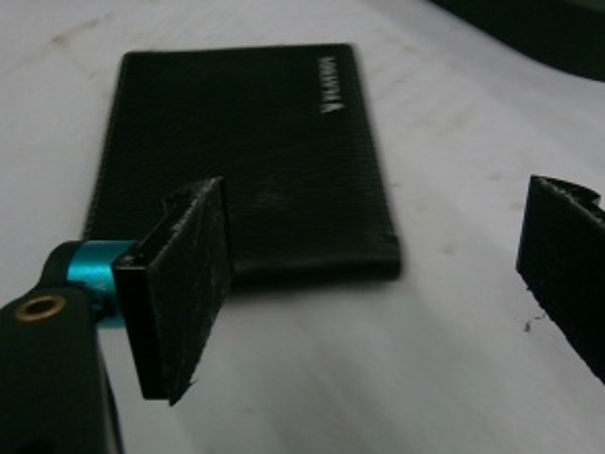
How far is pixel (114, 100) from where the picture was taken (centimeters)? 18.5 cm
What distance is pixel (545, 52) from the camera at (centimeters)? 19.1 cm
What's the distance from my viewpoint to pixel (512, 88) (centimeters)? 18.9 cm
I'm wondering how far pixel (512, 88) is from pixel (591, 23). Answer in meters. 0.037 m
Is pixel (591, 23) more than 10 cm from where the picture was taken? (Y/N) Y
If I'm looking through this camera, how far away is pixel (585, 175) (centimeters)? 16.1 cm
